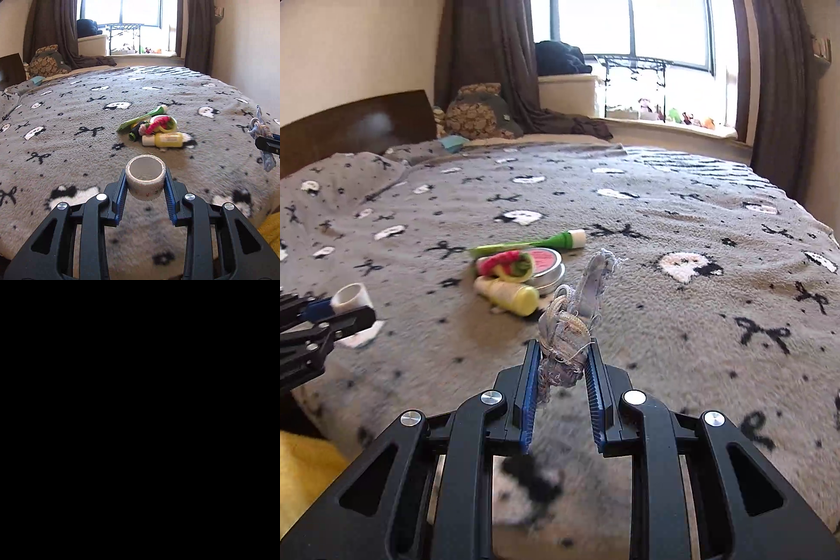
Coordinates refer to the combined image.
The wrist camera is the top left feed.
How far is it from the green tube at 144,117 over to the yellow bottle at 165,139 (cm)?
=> 9.8 cm
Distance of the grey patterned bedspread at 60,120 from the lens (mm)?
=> 380 mm
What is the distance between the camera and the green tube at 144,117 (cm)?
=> 32.8 cm
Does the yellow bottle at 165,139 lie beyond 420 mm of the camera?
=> No
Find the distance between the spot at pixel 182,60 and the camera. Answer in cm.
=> 152.6 cm
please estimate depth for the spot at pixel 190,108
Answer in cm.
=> 42.2 cm
